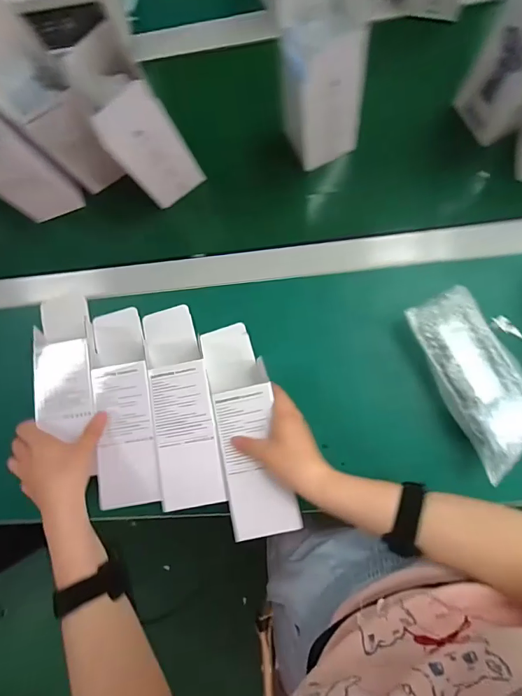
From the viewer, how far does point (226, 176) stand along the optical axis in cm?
80.3

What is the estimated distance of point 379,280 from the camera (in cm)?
57.4

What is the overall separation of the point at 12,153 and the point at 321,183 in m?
0.532

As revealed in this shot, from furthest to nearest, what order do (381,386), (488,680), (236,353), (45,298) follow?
(45,298) > (381,386) > (236,353) > (488,680)

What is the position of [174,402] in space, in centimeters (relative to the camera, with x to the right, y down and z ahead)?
(-10.1, 6.3, 47.6)

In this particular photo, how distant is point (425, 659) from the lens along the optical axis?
0.226 metres

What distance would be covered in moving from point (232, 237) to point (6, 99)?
47.6 centimetres

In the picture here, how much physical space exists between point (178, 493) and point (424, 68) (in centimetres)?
71.3

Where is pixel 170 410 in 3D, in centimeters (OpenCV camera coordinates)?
(-10.5, 7.3, 47.6)

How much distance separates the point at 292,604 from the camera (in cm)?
45.6

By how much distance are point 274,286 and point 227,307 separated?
0.075 m

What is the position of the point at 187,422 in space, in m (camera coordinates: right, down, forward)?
(-0.084, 0.086, 0.472)

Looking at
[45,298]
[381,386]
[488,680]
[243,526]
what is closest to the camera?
[488,680]

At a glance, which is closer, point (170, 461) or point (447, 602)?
point (447, 602)

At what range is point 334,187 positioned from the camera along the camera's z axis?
31.27 inches

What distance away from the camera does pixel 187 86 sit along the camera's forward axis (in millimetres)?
708

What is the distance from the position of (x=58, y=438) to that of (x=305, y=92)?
17.86 inches

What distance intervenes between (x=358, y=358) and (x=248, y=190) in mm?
433

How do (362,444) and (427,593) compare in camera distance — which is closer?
(427,593)

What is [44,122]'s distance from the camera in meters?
0.446

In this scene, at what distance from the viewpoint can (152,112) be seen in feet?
1.396

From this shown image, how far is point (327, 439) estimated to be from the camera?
59.4 cm

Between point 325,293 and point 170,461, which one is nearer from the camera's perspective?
point 170,461
